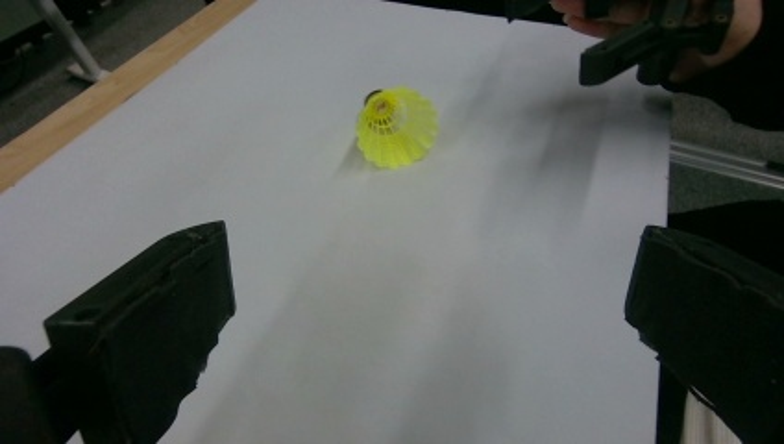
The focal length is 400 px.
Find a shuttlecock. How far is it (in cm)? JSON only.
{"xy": [398, 128], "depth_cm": 32.0}
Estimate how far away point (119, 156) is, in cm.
35.4
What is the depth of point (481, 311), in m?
0.250
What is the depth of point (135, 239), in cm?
29.6
